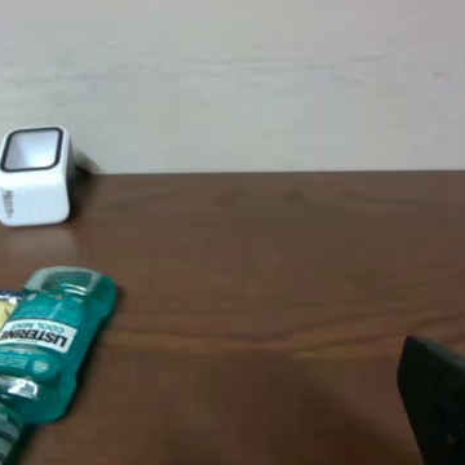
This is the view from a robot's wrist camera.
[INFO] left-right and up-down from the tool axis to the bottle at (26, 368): Left by 9 cm; down by 12 cm
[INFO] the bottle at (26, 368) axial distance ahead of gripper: 13 cm
